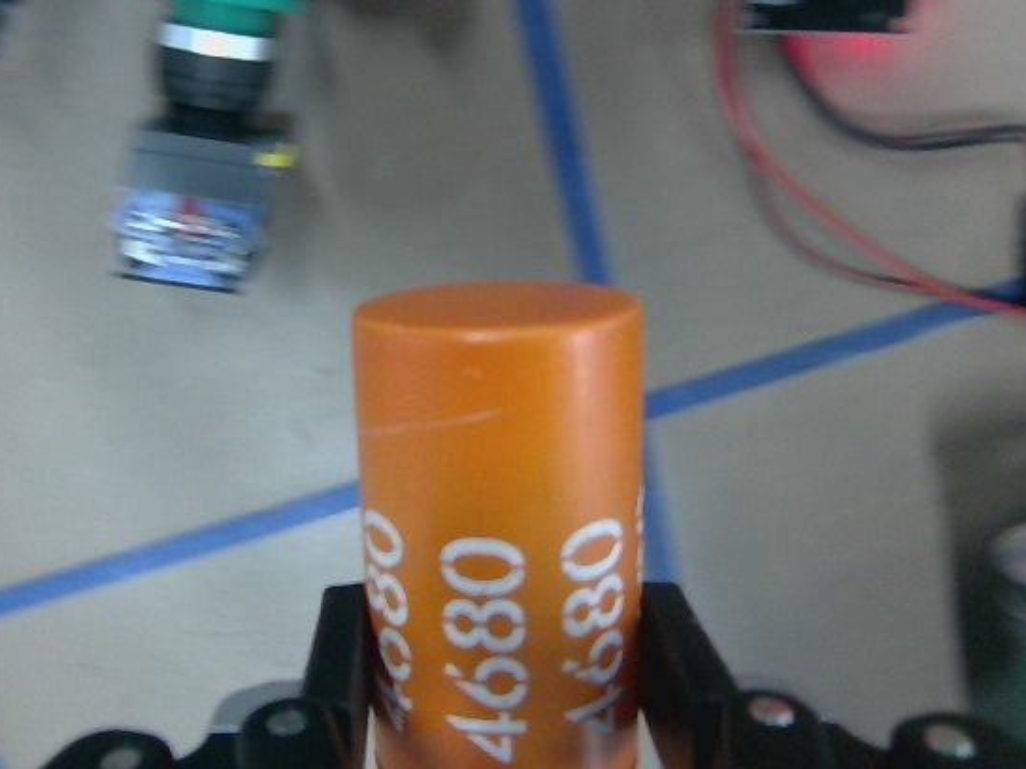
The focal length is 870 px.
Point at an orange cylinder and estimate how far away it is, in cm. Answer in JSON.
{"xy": [498, 396], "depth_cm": 11.6}
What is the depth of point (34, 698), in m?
0.295
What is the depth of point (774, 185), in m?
0.261
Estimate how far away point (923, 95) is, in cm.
25.6
